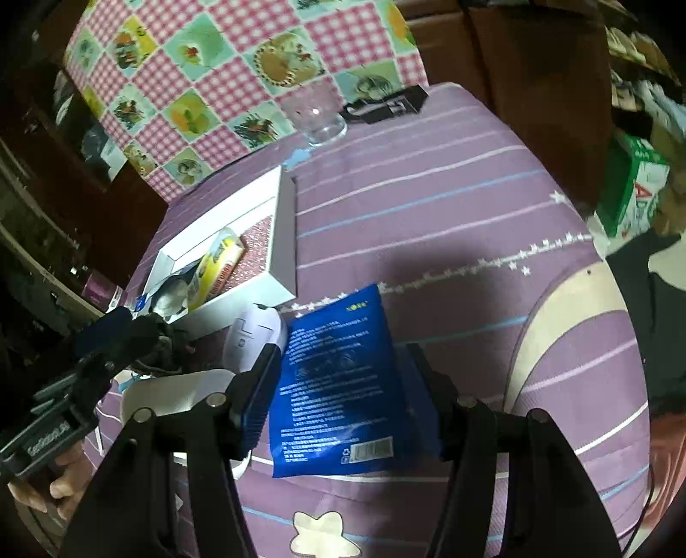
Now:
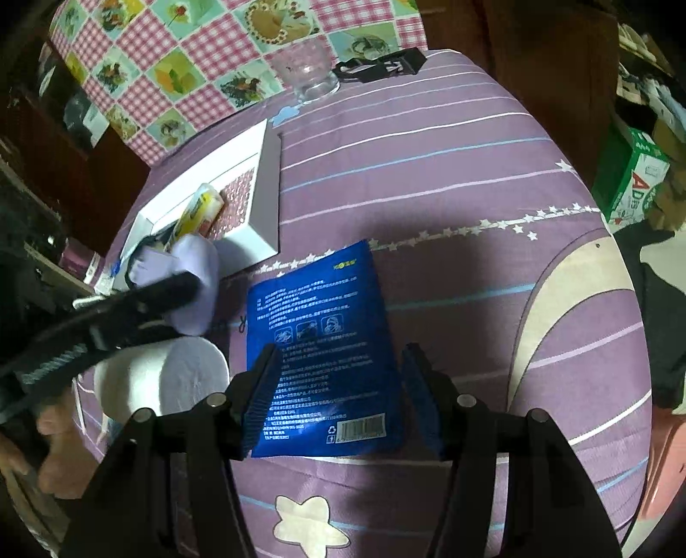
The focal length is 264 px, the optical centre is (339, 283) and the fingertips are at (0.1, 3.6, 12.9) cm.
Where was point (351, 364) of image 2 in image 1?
[363, 394]
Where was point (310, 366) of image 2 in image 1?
[327, 397]
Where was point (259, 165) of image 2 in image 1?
[276, 213]
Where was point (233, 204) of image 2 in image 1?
[253, 250]
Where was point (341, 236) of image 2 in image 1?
[353, 280]
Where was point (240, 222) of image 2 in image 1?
[261, 269]
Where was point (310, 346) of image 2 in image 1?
[326, 379]
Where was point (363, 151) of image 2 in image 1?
[373, 195]
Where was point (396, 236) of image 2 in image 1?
[403, 278]
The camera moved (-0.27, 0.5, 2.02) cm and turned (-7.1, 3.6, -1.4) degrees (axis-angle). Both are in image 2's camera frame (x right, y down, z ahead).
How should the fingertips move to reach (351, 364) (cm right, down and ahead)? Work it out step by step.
Match in image 1: (363, 394)
Lens distortion: small
With the camera's turn undone = (363, 394) rotated by (7.1, -3.6, 1.4) degrees = (343, 357)
Parallax in x = 343 - 351 = -8 px, too small to triangulate
Depth by eye ≈ 13.7 cm
Right of the camera = (x - centre x) · depth / focal length = (351 - 339) · 13.7 / 264 = 0.6 cm
Down from the camera = (y - centre y) · depth / focal length = (364 - 283) · 13.7 / 264 = 4.2 cm
From the fingertips = (right, down, depth) - fingertips = (0.6, 4.2, 13.7) - (0.1, 3.6, 12.9) = (0.5, 0.6, 0.8) cm
Between the fingers? maybe
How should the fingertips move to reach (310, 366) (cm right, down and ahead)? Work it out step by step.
Match in image 1: (327, 397)
Lens distortion: small
With the camera's turn undone = (327, 397) rotated by (7.1, -3.6, 1.4) degrees = (309, 360)
Parallax in y = 360 - 366 = -6 px, too small to triangulate
Depth by eye ≈ 14.4 cm
Right of the camera ≈ -1.6 cm
Down from the camera ≈ 4.7 cm
From the fingertips = (right, down, depth) - fingertips = (-1.6, 4.7, 14.4) - (0.1, 3.6, 12.9) = (-1.7, 1.1, 1.5) cm
Between the fingers? maybe
